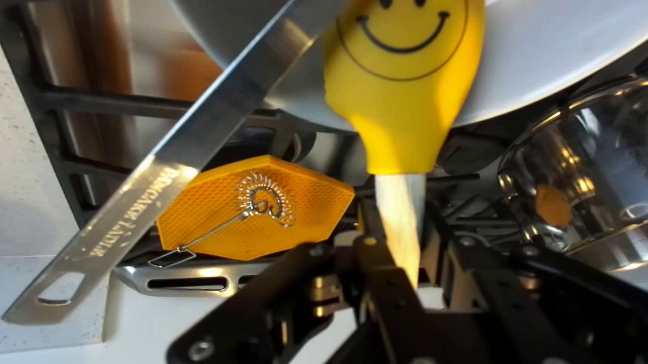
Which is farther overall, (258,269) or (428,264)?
(258,269)

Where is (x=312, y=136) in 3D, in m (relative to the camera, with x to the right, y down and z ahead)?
(-0.013, -0.045, 0.359)

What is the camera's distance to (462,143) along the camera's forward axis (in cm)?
30.6

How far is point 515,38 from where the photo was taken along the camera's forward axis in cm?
16.5

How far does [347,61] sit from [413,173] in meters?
0.050

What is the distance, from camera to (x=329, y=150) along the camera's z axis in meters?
0.372

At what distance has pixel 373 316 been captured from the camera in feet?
0.296

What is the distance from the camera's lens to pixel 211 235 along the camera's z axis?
35.0 centimetres

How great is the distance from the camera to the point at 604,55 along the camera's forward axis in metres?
0.144

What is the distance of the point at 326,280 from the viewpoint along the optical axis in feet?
0.381

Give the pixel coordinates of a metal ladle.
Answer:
(152,192)

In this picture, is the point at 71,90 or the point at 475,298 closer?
the point at 475,298

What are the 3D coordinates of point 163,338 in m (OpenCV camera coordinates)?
(-0.194, 0.186, 0.443)

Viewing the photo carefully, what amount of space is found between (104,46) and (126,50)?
0.011 meters

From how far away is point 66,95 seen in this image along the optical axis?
201mm

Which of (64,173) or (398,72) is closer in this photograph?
(398,72)

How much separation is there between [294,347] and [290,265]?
2.3 centimetres

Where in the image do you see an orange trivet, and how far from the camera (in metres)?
(304, 212), 0.341 metres

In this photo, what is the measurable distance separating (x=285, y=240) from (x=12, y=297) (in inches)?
12.05
